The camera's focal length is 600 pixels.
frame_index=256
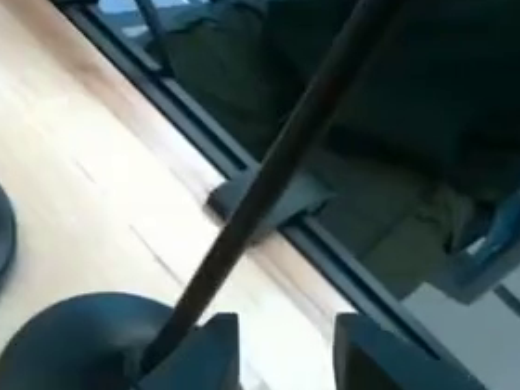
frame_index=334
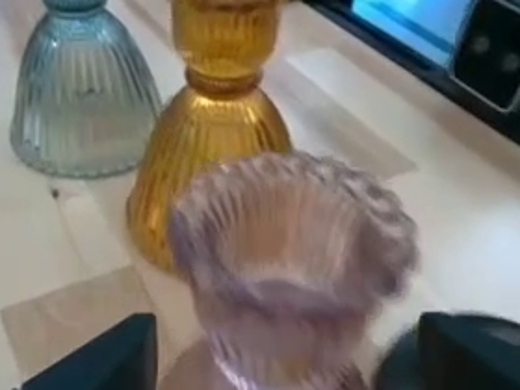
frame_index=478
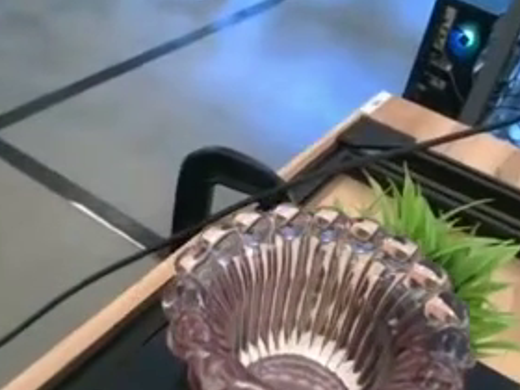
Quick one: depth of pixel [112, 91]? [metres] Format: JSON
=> {"value_m": 2.460}
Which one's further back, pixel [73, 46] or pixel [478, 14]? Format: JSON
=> {"value": "pixel [73, 46]"}
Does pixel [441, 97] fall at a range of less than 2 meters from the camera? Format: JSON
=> {"value": false}
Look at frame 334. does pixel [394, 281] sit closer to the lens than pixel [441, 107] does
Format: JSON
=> {"value": true}
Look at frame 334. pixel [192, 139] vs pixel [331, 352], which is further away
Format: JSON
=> {"value": "pixel [192, 139]"}
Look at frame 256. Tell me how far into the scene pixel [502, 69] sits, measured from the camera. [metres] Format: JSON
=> {"value_m": 0.603}
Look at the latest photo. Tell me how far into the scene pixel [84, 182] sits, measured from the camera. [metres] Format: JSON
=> {"value_m": 1.943}
